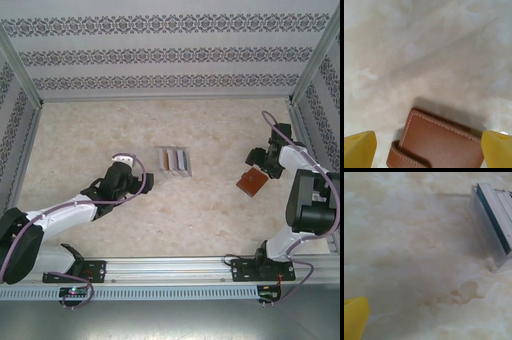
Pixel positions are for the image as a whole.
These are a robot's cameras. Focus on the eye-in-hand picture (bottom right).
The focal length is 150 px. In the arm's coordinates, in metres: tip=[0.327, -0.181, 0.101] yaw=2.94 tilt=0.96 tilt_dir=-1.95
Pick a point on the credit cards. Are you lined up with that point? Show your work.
Credit cards: at (510, 223)
Going straight down, the gripper lands at: (423, 315)
Offset right in the image ≈ 0.072 m
Offset up in the image ≈ 0.081 m
Image right, in the arm's axes = (cos(yaw), sin(yaw)) = (cos(2.94), sin(2.94)) = (-0.980, 0.200)
Image up, in the arm's axes = (-sin(yaw), cos(yaw)) = (-0.200, -0.980)
Move = offset right × image right + offset up × image up = 0.072 × (-0.980, 0.200) + 0.081 × (-0.200, -0.980) = (-0.087, -0.065) m
New position = tip + move = (0.327, -0.181) + (-0.087, -0.065) = (0.240, -0.246) m
Length of the move = √((-0.087)² + (-0.065)²) = 0.109 m
Lined up (within 0.02 m)? 0.109 ≥ 0.02, so no
